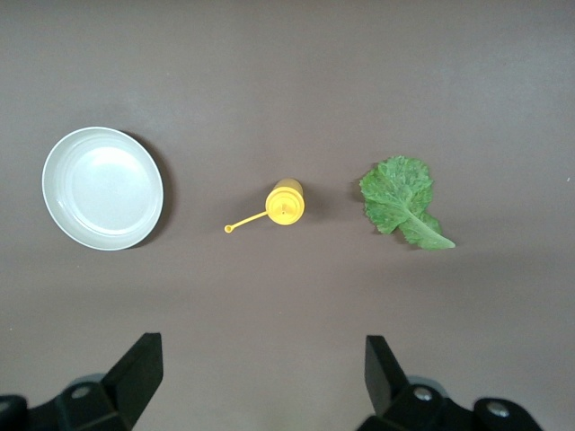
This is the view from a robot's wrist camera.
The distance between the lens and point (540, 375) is 61 centimetres.
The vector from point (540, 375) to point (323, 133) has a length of 57 centimetres.
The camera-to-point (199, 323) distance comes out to 62 centimetres.
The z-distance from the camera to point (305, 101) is 54 centimetres.
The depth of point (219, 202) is 57 centimetres.
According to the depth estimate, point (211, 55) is 53 centimetres from the camera.
